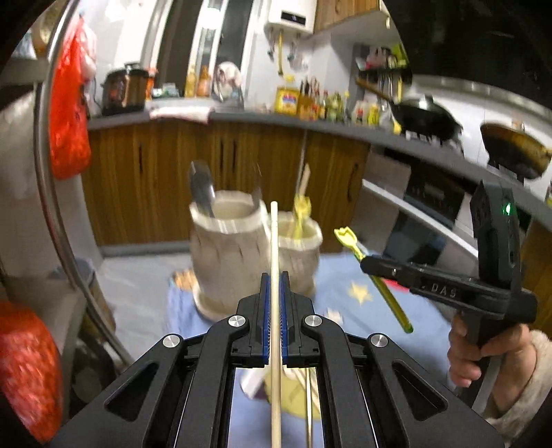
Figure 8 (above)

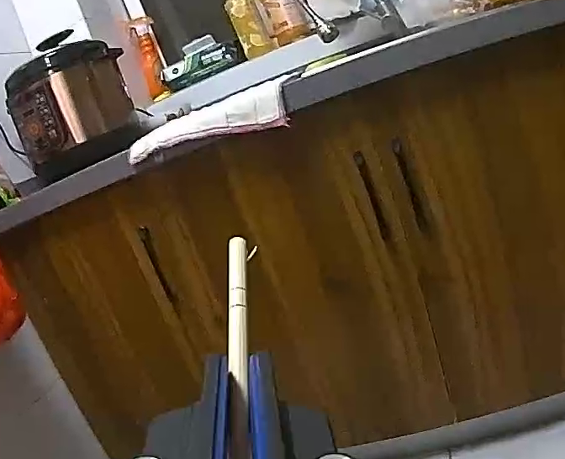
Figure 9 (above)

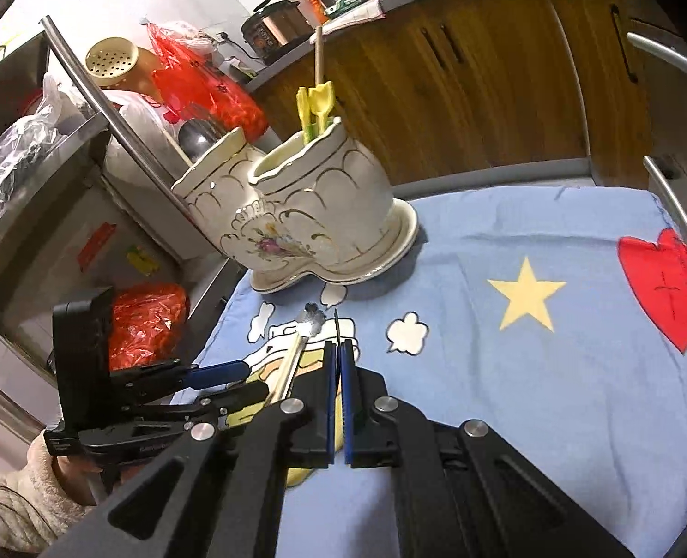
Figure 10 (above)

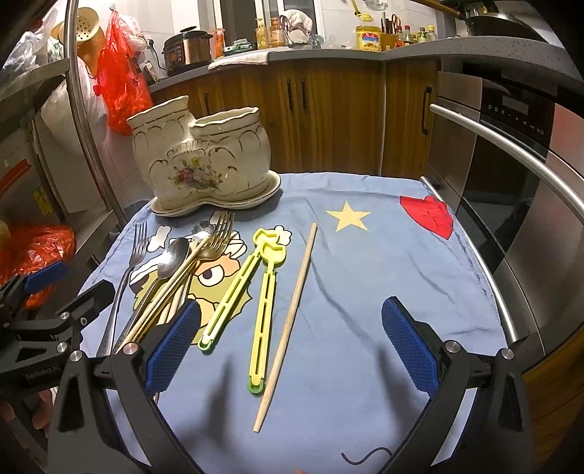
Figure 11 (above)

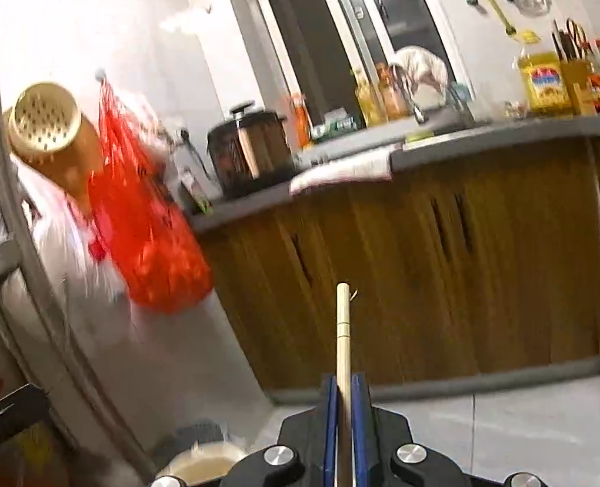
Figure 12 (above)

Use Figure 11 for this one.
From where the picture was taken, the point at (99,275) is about 20 cm away.
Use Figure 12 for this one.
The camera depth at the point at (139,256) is 86 cm.
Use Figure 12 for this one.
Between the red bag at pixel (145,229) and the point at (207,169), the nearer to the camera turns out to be the red bag at pixel (145,229).
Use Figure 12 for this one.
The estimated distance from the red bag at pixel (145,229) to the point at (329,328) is 62 cm.
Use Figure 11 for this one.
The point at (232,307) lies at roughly 17 cm from the camera.
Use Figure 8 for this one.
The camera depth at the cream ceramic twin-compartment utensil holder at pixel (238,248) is 21 cm.
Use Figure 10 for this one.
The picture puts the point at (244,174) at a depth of 20 cm.
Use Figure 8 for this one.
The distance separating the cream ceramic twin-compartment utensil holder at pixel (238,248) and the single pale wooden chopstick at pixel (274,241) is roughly 8 cm.
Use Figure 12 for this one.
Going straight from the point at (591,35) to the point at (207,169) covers 143 cm.
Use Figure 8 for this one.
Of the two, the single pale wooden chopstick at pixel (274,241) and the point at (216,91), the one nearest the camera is the single pale wooden chopstick at pixel (274,241).
